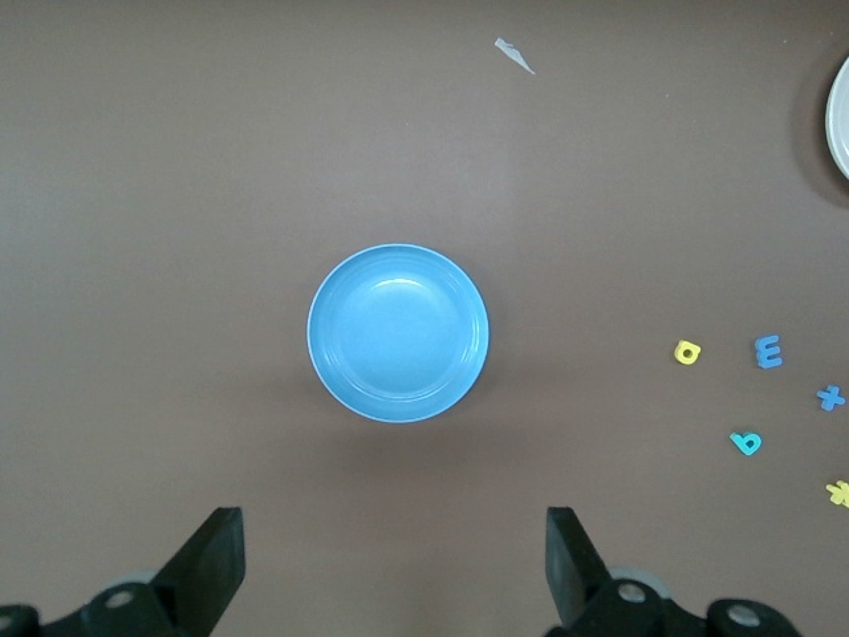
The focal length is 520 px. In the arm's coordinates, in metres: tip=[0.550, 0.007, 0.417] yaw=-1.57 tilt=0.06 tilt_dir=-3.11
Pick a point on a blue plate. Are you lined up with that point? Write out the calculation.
Blue plate: at (398, 333)
Going straight down, the gripper lands at: (418, 323)
Error right in the image ~ -0.023 m
Error up in the image ~ -0.011 m
Image right, in the arm's axes = (cos(yaw), sin(yaw)) = (cos(-1.57), sin(-1.57)) = (0.001, -1.000)
Image up, in the arm's axes = (-sin(yaw), cos(yaw)) = (1.000, 0.001)
Move = error right * image right + error up * image up = -0.023 * (0.001, -1.000) + (-0.011) * (1.000, 0.001) = (-0.011, 0.023) m
Goal = tip + move = (0.550, 0.007) + (-0.011, 0.023) = (0.539, 0.030) m
Distance to move = sqrt((-0.011)**2 + 0.023**2) = 0.025 m
Lined up (within 0.02 m)? 0.025 >= 0.02, so no
